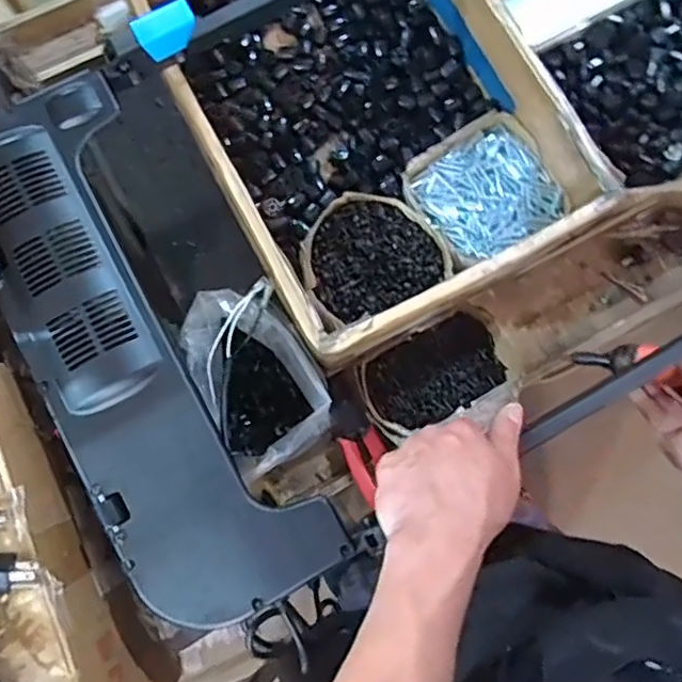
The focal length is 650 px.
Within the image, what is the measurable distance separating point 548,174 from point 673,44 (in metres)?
0.271

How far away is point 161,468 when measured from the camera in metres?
0.544

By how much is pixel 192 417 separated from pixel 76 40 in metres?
0.617

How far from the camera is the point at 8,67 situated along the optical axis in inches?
24.70

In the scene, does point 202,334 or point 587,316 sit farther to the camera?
point 587,316

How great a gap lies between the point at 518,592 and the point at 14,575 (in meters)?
0.432

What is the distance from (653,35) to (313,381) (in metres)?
0.620

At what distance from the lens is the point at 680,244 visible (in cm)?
83.4

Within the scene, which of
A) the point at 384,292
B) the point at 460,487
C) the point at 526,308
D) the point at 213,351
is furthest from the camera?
the point at 526,308

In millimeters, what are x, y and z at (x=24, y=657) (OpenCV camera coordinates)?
(-233, 231, 499)

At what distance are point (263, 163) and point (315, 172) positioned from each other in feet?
0.213

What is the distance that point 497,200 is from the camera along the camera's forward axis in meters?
0.734

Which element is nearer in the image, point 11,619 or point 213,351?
point 11,619

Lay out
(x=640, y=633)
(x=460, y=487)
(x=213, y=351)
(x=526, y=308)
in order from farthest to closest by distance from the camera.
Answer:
(x=526, y=308)
(x=213, y=351)
(x=460, y=487)
(x=640, y=633)

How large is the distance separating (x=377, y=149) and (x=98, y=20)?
432 millimetres

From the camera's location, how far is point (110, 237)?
558 mm

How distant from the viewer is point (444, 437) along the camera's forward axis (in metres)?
0.513

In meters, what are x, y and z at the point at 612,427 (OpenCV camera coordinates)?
(0.531, 0.164, 1.289)

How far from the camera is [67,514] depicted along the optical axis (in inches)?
22.77

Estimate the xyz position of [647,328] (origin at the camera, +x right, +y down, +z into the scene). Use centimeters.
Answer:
(56.9, -2.8, 120.6)

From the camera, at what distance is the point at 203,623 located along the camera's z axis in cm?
53.2

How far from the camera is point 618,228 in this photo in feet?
2.833
